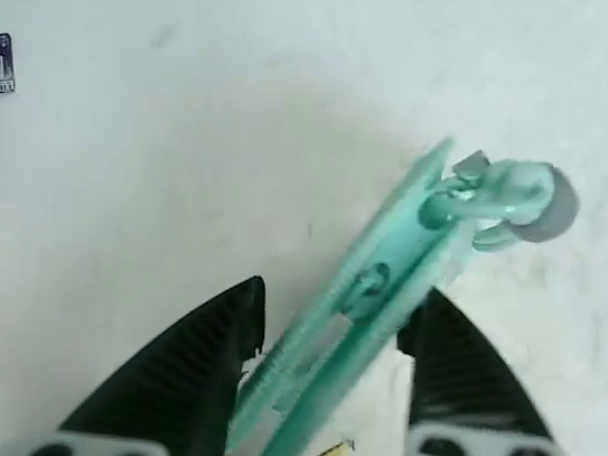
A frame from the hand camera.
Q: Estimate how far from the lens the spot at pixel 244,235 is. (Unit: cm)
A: 35.3cm
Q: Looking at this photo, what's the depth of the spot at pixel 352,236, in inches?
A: 13.2in
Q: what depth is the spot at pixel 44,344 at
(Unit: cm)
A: 37.8cm
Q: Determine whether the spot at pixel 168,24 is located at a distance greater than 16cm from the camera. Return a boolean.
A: True
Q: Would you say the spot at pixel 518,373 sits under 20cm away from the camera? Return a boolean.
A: False
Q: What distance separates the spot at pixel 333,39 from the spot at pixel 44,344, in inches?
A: 12.2in
